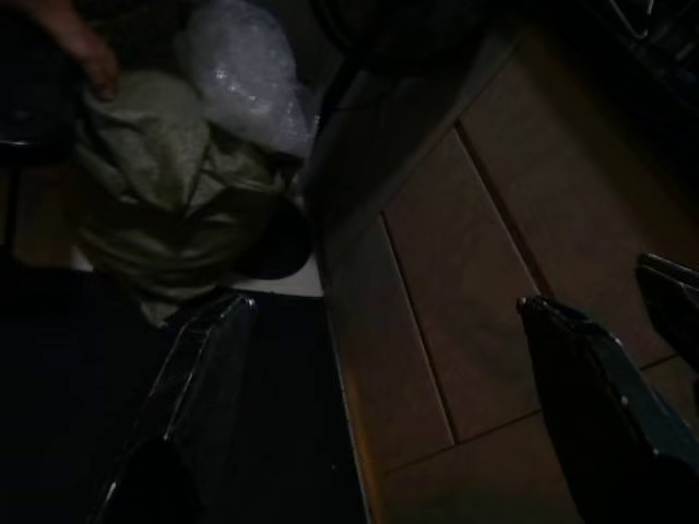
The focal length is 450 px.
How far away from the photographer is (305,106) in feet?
2.874

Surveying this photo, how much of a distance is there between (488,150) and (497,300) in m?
0.240

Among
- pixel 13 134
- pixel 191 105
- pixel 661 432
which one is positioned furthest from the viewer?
pixel 191 105

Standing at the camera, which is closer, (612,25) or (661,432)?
(661,432)

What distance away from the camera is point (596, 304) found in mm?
535

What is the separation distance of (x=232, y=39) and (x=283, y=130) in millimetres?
194

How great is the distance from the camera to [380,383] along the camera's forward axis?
0.897 meters

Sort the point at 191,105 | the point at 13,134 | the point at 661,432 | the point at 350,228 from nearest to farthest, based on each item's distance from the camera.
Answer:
1. the point at 661,432
2. the point at 13,134
3. the point at 191,105
4. the point at 350,228

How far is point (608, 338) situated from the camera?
0.263ft

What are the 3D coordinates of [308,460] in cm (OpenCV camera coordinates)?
(-9.1, 39.4, 86.9)

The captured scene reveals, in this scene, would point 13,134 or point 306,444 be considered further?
point 306,444

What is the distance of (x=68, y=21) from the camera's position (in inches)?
26.15

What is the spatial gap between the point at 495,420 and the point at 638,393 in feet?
2.087

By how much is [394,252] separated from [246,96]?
401 millimetres

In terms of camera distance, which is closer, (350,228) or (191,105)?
(191,105)

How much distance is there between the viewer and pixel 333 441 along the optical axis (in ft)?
3.011

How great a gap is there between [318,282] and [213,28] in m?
0.605

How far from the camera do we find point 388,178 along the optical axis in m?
0.930

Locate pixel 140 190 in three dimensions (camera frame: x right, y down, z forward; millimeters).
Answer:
(-362, -115, 749)

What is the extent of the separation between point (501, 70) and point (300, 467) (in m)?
0.790

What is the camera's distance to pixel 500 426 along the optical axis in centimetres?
63.7

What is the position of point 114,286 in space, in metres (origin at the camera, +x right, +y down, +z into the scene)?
(-0.482, 0.056, 0.888)

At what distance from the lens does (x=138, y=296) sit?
2.901 ft
